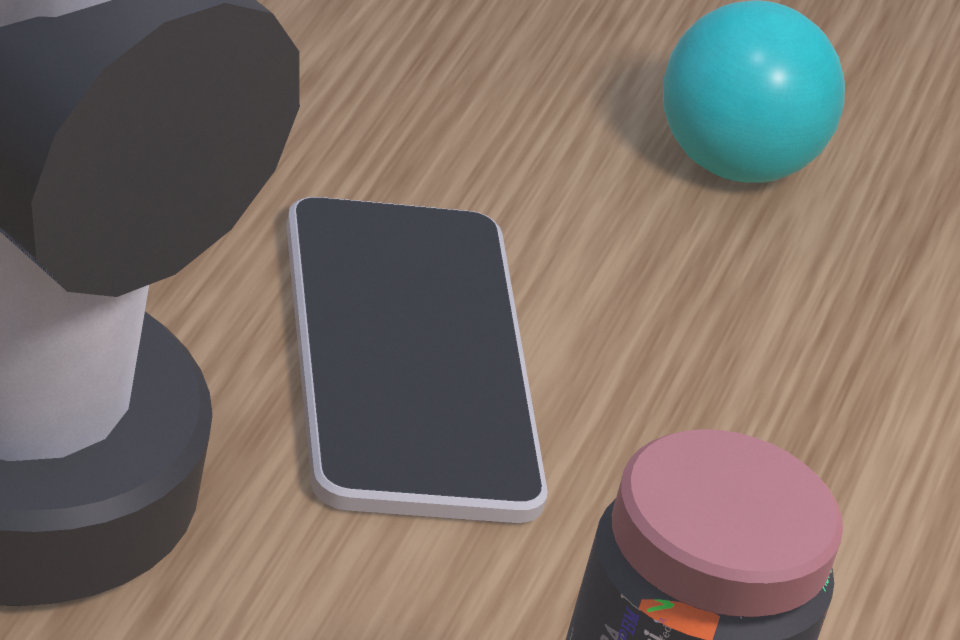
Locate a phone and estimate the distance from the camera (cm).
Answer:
[412,363], 103.7 cm

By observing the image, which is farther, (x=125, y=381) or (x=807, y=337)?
(x=807, y=337)

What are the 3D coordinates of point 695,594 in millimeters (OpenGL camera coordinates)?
(52, -66, -830)

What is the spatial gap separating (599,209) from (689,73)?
0.053 metres

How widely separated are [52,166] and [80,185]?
14 millimetres

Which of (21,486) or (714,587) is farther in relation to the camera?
(21,486)

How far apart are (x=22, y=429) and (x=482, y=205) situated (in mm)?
243

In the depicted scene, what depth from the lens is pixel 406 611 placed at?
37.93 inches

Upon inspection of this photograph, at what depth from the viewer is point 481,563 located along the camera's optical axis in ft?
3.232

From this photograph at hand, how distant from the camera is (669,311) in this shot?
109.6 centimetres

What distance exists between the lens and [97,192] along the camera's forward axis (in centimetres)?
85.3

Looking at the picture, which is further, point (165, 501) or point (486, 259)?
point (486, 259)

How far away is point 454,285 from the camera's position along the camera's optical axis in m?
1.071

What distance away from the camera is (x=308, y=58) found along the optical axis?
1169 millimetres

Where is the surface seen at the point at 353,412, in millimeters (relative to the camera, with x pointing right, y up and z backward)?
(-37, -27, -1014)

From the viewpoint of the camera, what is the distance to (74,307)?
900 mm

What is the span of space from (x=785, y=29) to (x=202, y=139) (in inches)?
12.25

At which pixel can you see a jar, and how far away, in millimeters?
(711, 545), 831 millimeters

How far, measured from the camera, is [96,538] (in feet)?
3.033
